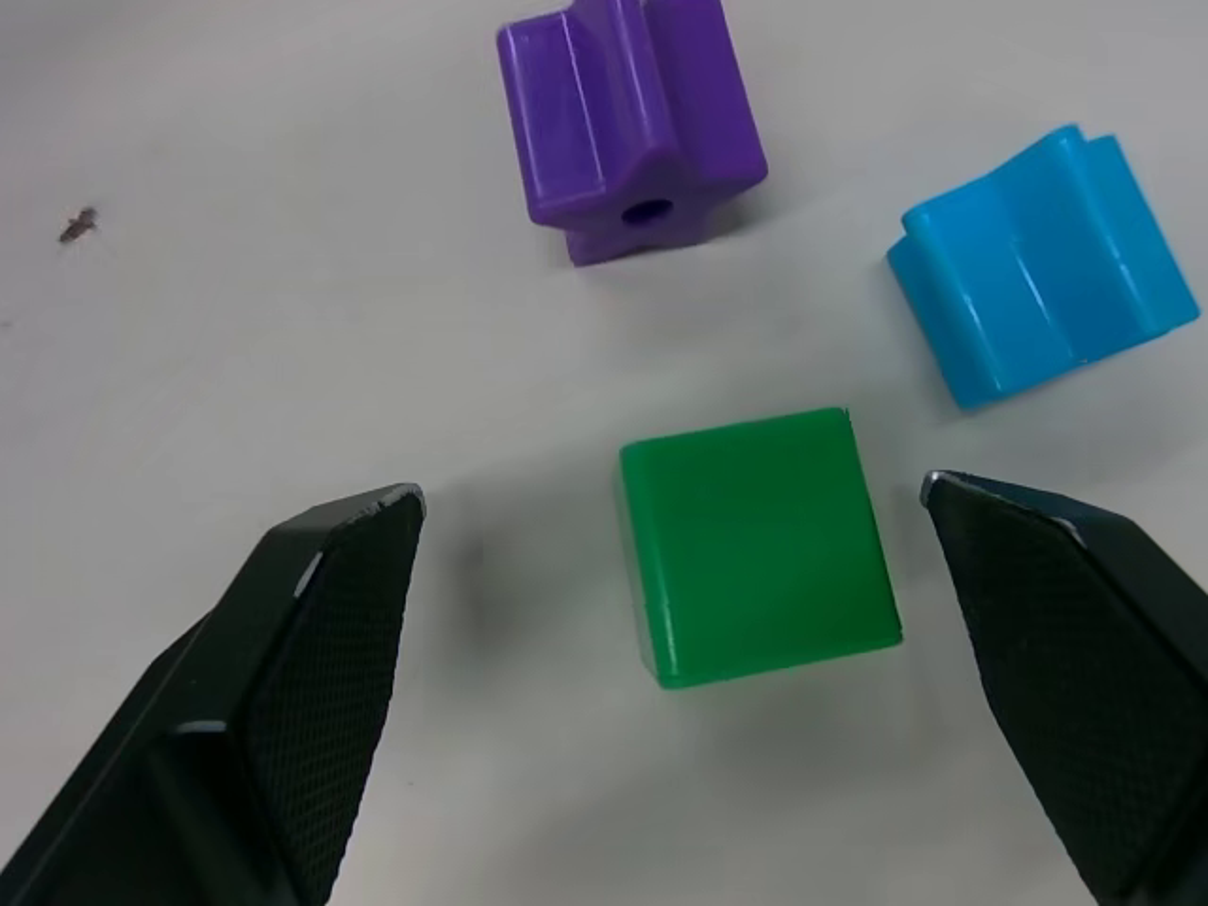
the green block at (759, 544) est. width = 0.031 m
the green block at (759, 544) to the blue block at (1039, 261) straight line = 0.056 m
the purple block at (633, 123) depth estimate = 0.090 m
